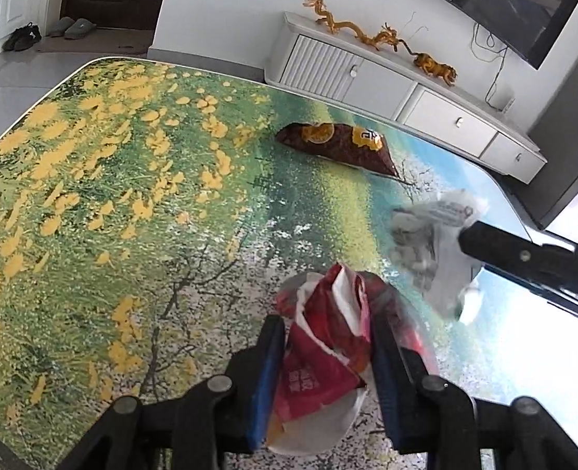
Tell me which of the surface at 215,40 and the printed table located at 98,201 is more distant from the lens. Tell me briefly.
The farther one is the surface at 215,40.
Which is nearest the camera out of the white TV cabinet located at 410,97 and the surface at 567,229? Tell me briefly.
The white TV cabinet located at 410,97 is closer.
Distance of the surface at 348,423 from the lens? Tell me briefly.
Close to 0.10 meters.
